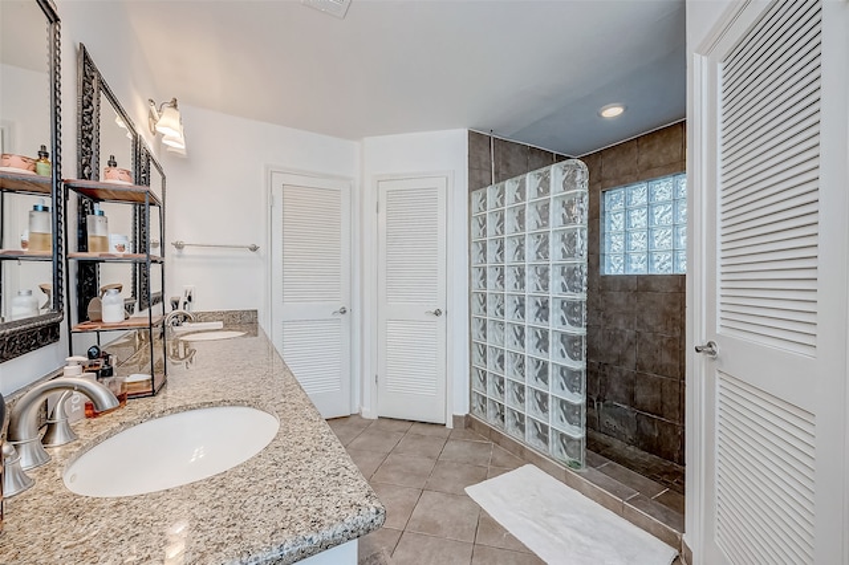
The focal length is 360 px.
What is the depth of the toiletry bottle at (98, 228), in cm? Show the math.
Opposite edges: (96, 203), (98, 253)
Physical span ~ 13.9 cm
Span in the image = sqrt((98 - 96)**2 + (253 - 203)**2) = 50 px
Depth = focal length * physical span / span in the image = 360 * 13.9 / 50 = 100.1 cm
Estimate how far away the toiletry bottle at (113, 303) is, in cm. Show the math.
Opposite edges: (113, 288), (113, 323)
Physical span ~ 9.5 cm
Span in the image = 323 - 288 = 35 px
Depth = focal length * physical span / span in the image = 360 * 9.5 / 35 = 97.7 cm
